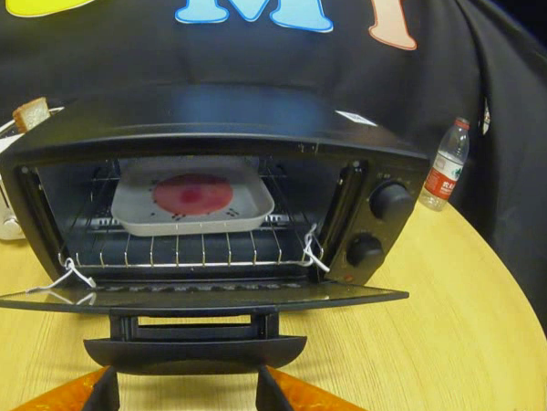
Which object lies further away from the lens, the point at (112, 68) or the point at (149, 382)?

the point at (112, 68)

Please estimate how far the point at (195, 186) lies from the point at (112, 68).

47.8 centimeters

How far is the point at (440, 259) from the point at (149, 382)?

43.3 centimeters

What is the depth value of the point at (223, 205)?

27.5 centimeters

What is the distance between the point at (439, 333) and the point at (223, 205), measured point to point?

30.0 centimeters

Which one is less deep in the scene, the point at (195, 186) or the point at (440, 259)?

the point at (195, 186)

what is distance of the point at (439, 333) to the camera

28.6 centimeters

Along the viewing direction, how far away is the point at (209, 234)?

25.3 centimeters

